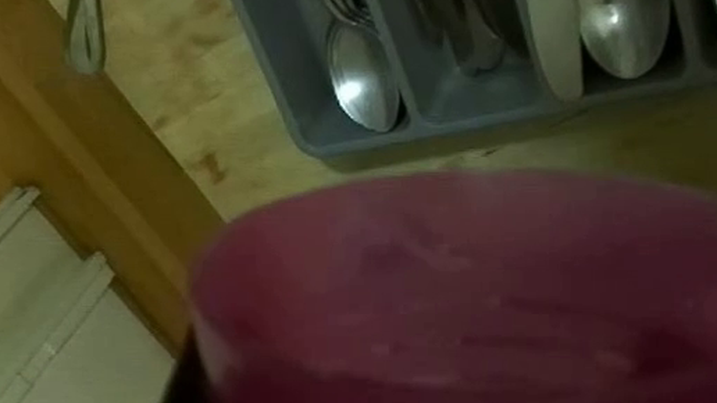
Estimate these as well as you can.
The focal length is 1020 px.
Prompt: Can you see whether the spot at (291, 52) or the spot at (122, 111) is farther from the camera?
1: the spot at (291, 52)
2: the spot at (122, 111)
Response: 2

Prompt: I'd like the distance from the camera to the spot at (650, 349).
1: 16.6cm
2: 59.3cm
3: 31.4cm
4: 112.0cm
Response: 1

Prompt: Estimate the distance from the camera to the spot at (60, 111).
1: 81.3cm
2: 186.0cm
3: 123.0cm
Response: 2

